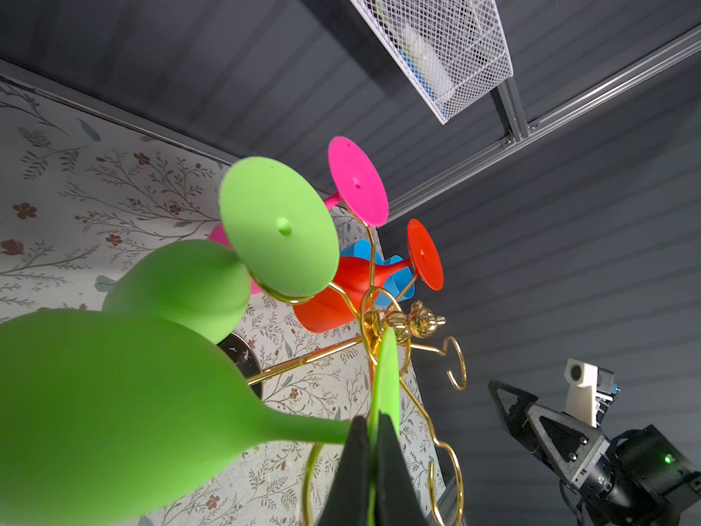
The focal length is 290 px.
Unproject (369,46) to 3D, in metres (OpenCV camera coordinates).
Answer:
(0.031, -0.307, 0.445)

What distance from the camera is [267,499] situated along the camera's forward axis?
15.97 inches

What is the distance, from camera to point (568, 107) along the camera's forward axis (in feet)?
2.15

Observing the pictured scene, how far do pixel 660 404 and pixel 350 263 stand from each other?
687 mm

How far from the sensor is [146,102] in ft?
1.51

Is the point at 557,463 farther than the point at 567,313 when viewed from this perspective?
No

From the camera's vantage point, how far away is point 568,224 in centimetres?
65.4

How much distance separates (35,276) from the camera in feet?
1.04

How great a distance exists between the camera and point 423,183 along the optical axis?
868 mm

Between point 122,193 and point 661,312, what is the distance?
3.085 feet

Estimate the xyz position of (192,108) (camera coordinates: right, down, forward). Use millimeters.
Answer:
(-248, -230, 487)

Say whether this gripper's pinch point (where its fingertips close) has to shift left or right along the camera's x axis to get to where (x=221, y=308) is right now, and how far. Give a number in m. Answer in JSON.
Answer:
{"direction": "left", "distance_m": 0.084}

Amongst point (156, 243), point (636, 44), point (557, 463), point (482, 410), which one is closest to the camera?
point (557, 463)

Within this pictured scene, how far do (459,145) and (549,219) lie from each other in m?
0.28

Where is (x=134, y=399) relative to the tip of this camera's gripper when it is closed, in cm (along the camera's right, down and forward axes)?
(-8.0, -0.7, 1.3)

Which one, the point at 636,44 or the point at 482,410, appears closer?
the point at 636,44

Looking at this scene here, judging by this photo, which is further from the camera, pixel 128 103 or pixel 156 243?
pixel 128 103

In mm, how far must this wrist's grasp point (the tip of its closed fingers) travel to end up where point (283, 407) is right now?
422

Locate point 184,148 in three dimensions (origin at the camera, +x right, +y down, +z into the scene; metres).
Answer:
(-0.265, -0.172, 0.494)

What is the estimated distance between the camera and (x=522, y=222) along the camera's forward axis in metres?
0.72

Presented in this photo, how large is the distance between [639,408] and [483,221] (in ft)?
1.62

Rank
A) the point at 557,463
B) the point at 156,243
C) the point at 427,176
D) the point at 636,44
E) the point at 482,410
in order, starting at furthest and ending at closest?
the point at 427,176
the point at 482,410
the point at 636,44
the point at 156,243
the point at 557,463

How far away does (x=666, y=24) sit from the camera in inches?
20.03

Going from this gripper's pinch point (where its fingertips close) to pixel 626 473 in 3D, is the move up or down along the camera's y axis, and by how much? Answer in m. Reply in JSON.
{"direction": "down", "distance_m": 0.200}

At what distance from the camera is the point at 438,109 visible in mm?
409

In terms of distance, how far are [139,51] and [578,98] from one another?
83.6cm

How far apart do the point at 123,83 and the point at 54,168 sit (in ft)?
0.50
